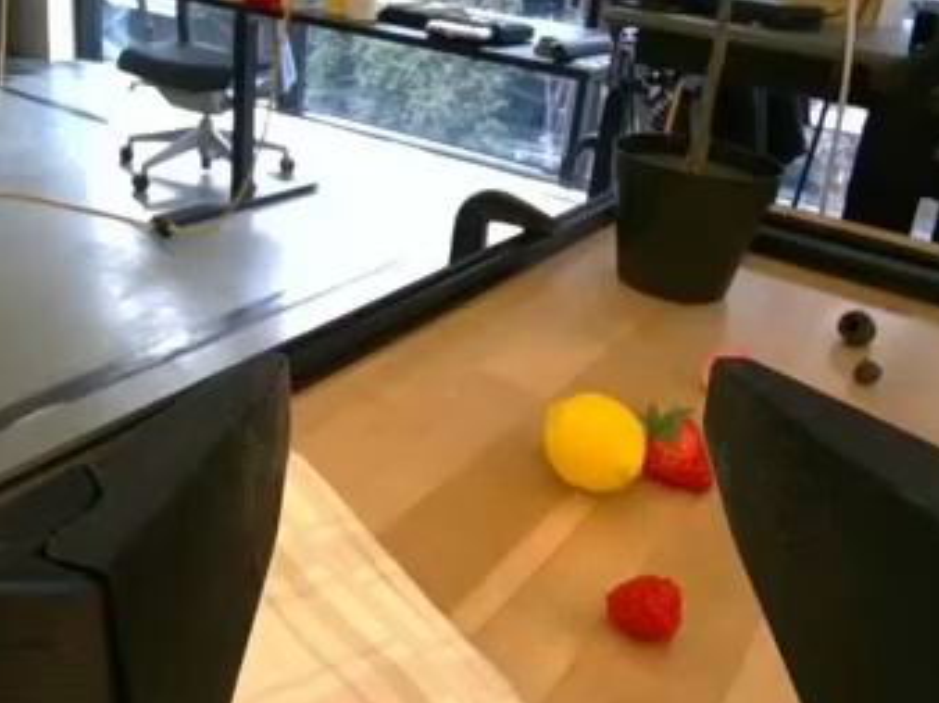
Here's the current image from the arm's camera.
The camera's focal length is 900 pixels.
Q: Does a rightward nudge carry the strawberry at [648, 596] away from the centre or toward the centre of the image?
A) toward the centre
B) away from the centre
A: B
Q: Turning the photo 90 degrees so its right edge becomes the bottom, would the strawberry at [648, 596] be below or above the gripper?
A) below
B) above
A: A
